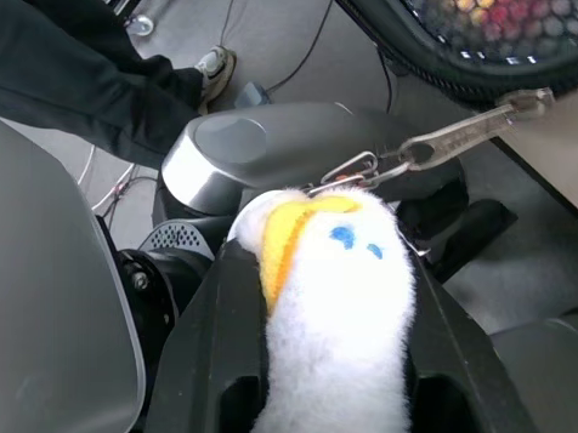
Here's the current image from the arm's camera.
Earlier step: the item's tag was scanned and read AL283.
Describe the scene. A fluffy white toy with a yellow beak and blue eyes is at a dark gripper, with a metal clasp attached to it. Grey robot parts surround it, and a black-edged mesh item with colourful contents is at the top right. Behind them are a grey floor with cables and a person's leg in dark trousers and a shoe.
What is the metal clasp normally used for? It is used to clip something onto a bag, ring or strap.
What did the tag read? It read AL283.
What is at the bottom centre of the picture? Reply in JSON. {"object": "white plush toy"}
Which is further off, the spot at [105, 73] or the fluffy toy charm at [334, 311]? Looks like the spot at [105, 73].
